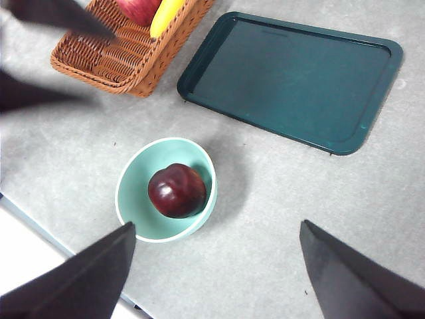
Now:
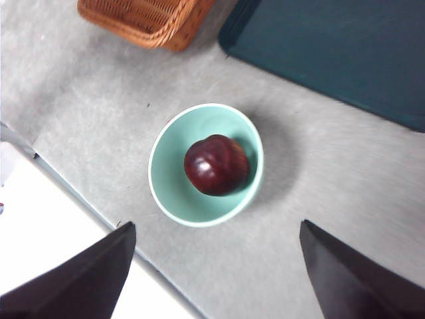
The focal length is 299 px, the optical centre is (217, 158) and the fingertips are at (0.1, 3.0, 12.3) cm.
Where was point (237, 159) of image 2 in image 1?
[194, 183]
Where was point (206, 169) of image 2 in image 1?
[167, 192]
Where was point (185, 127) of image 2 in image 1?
[149, 159]
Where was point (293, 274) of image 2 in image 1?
[246, 282]
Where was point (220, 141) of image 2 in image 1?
[180, 167]
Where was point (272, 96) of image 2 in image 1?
[224, 132]
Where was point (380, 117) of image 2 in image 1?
[308, 145]
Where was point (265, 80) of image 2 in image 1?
[217, 119]
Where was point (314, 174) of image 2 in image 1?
[259, 194]
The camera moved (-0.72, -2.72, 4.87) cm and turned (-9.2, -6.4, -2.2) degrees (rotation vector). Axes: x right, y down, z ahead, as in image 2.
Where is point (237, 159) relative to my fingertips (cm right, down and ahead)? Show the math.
In image 1: (194, 183)
Lens distortion: small
With the camera's turn undone = (194, 183) rotated by (9.2, 6.4, 2.2) degrees = (227, 135)
Disparity in y = 135 − 159 = -24 px
Pixels from centre = 135 − 158 = -23 px
Depth = (focal length × move down − pixels from centre × move ahead) / disparity = (299 × (-2.72) − (-23) × 4.87) / (-24) = (-813.28 − (-112.01)) / (-24) = -701.27 / (-24) = 29.2 cm
Right of the camera = (x − centre x) × depth / focal length = (237 − 217) × 29.2 / 299 = 2.0 cm
Down from the camera = (y − centre y) × depth / focal length = (159 − 158) × 29.2 / 299 = 0.1 cm
Offset = (right, down, depth) − fingertips = (2.0, 0.1, 29.2) − (0.1, 3.0, 12.3) = (1.9, -2.9, 16.9) cm
Between the fingers? no
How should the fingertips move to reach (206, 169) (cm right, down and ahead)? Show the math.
In image 1: (167, 192)
Lens distortion: small
With the camera's turn undone = (167, 192) rotated by (9.2, 6.4, 2.2) degrees = (201, 142)
Disparity in y = 142 − 169 = -27 px
Pixels from centre = 142 − 158 = -16 px
Depth = (focal length × move down − pixels from centre × move ahead) / disparity = (299 × (-2.72) − (-16) × 4.87) / (-27) = (-813.28 − (-77.92)) / (-27) = -735.36 / (-27) = 27.2 cm
Right of the camera = (x − centre x) × depth / focal length = (206 − 217) × 27.2 / 299 = -1.0 cm
Down from the camera = (y − centre y) × depth / focal length = (169 − 158) × 27.2 / 299 = 1.0 cm
Offset = (right, down, depth) − fingertips = (-1.0, 1.0, 27.2) − (0.1, 3.0, 12.3) = (-1.1, -2.0, 14.9) cm
Between the fingers? no
